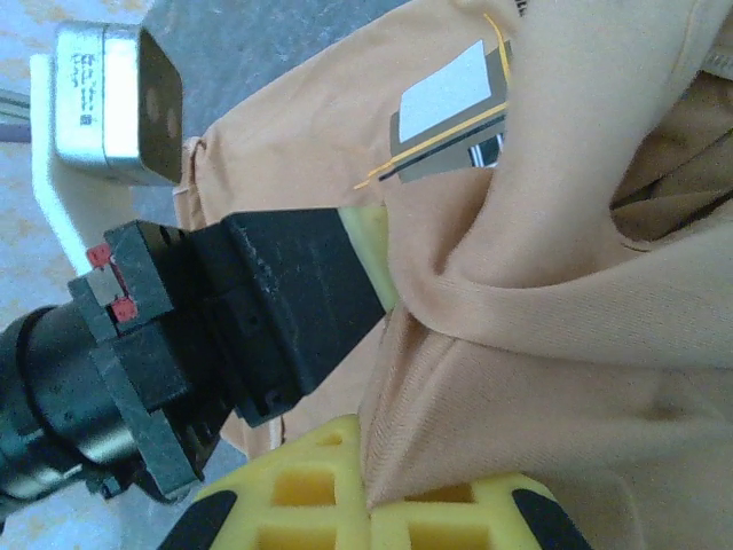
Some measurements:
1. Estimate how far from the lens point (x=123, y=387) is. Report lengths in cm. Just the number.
11
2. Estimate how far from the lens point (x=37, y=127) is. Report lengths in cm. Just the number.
13
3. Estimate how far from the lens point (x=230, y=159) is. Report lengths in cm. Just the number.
44
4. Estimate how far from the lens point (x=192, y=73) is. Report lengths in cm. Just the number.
50
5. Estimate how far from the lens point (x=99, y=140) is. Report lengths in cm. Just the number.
13
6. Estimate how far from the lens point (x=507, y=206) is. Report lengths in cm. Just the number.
9
